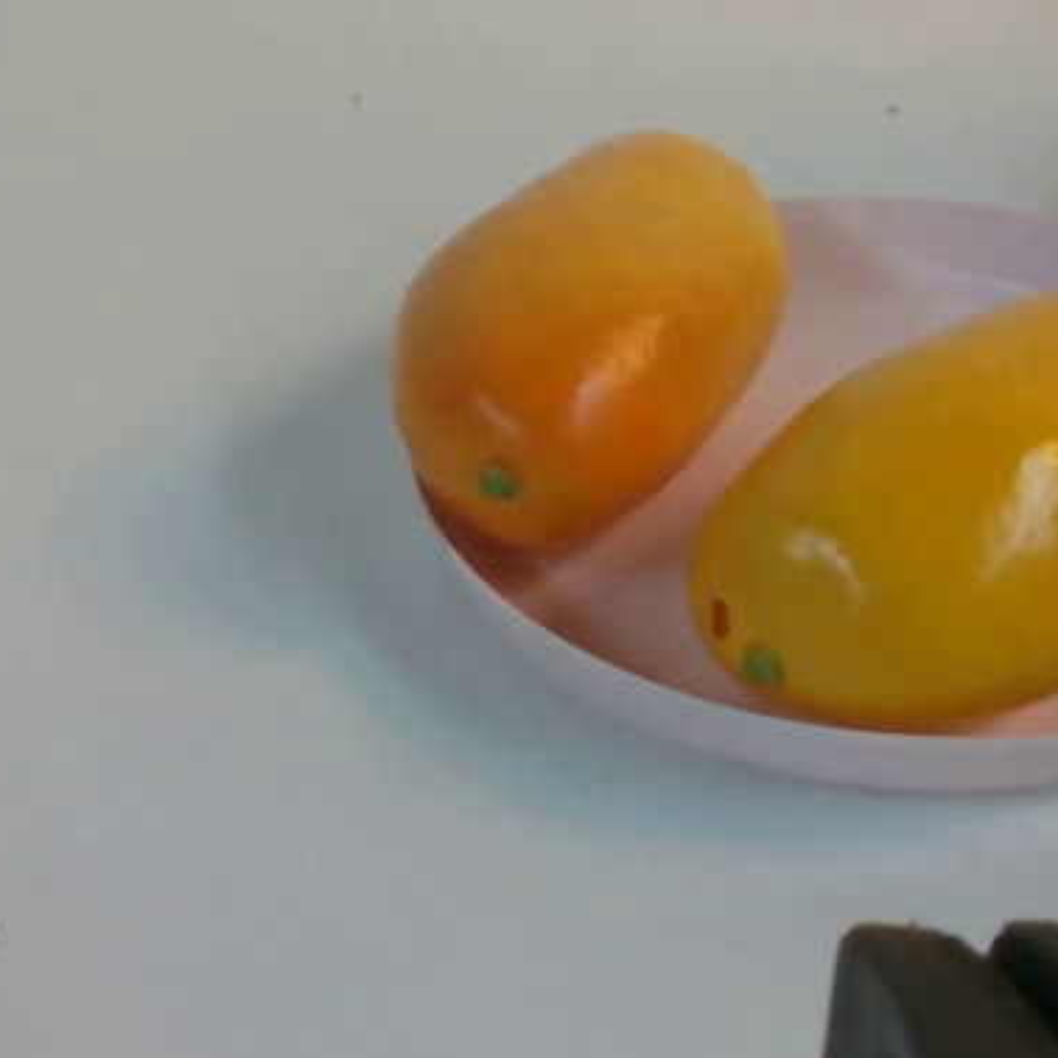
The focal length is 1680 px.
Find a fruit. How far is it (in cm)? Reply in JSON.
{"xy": [580, 337], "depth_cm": 30.0}
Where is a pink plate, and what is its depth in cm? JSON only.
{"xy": [885, 267], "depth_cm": 39.7}
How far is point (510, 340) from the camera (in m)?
0.301
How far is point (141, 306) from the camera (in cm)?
44.0
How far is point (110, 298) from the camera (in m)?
0.445
